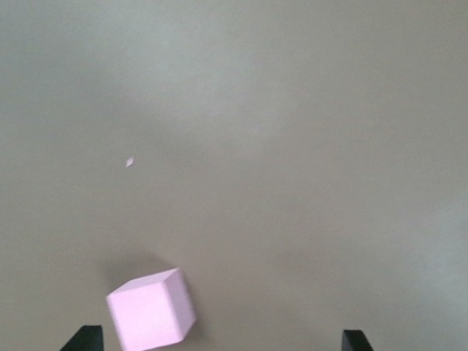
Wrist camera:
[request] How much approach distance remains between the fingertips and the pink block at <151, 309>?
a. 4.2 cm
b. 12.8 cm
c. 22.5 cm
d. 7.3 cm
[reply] c. 22.5 cm
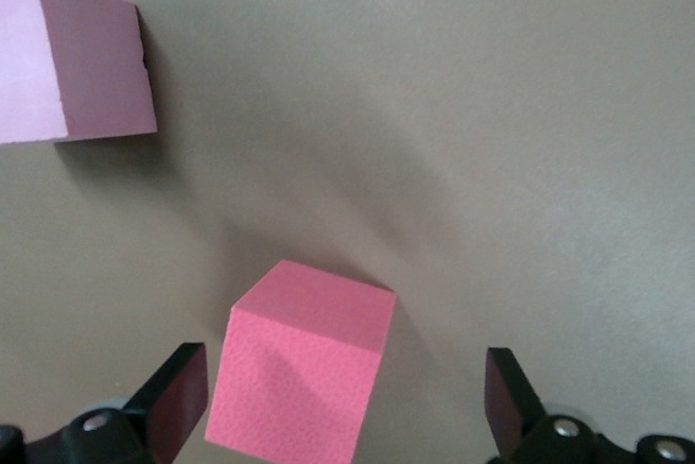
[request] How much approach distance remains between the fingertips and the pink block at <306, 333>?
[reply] 1.2 cm
